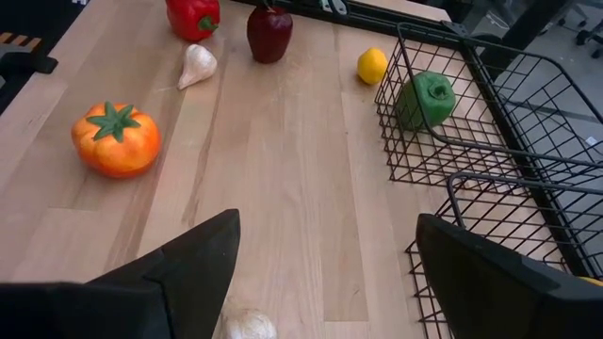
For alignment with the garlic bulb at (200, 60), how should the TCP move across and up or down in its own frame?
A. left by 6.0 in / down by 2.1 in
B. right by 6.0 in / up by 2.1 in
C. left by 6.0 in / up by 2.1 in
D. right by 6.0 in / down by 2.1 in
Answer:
C
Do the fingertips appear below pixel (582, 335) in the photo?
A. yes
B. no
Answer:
B
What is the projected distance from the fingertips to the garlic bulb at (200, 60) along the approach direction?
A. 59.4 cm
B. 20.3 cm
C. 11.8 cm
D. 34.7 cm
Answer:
D
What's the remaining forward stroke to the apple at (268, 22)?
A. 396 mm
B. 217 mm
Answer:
A
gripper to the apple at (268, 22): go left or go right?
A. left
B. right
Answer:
A
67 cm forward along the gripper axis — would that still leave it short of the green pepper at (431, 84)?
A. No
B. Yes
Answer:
A
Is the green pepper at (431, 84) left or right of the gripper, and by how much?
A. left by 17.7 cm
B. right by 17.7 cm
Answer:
B
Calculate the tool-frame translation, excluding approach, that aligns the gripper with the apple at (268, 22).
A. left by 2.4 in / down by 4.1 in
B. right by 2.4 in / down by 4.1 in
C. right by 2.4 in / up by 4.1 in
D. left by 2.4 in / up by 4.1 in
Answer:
D
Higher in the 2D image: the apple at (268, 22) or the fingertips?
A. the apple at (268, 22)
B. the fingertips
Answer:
A
